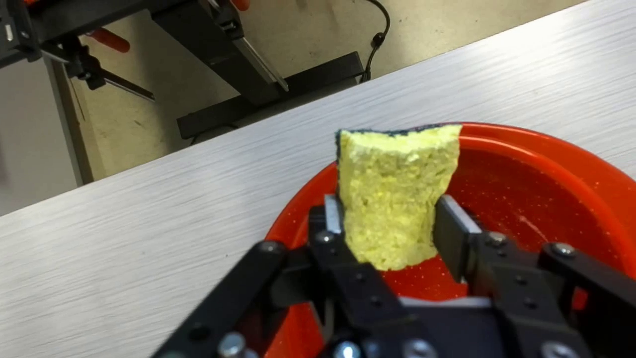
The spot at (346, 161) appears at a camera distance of 15.3 centimeters.
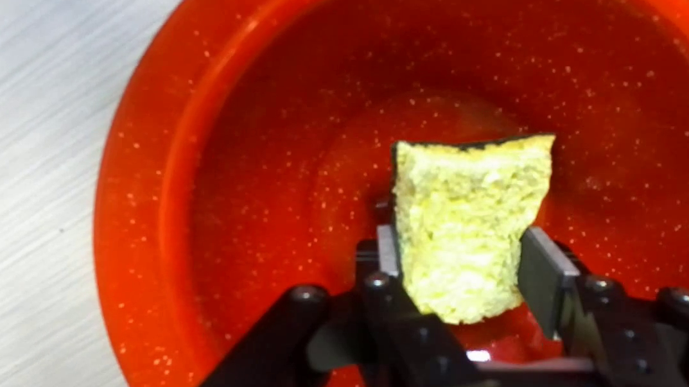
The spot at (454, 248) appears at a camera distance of 14.9 centimeters.
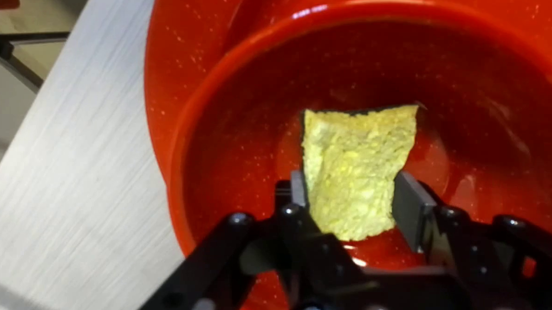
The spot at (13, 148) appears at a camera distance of 22.5 centimeters.
